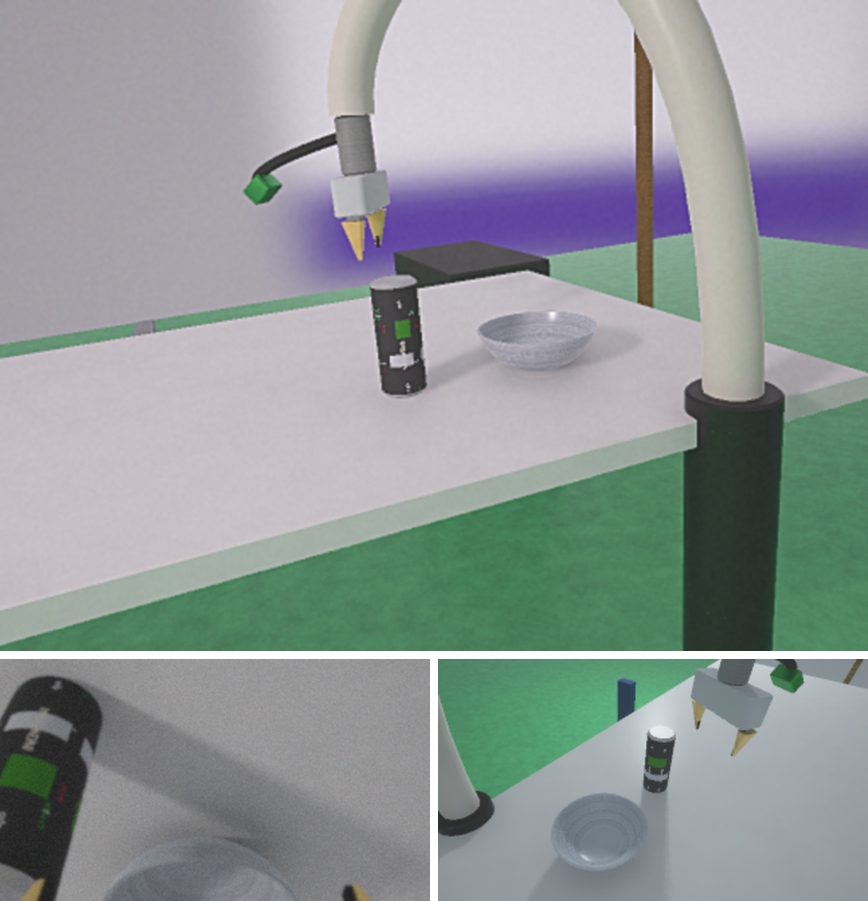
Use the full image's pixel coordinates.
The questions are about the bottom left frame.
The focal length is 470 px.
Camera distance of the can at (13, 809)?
About 0.185 m
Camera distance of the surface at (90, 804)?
About 0.334 m
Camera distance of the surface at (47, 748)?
About 0.216 m
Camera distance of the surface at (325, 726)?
About 0.289 m
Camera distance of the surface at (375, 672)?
About 0.264 m
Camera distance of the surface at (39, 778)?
About 0.202 m
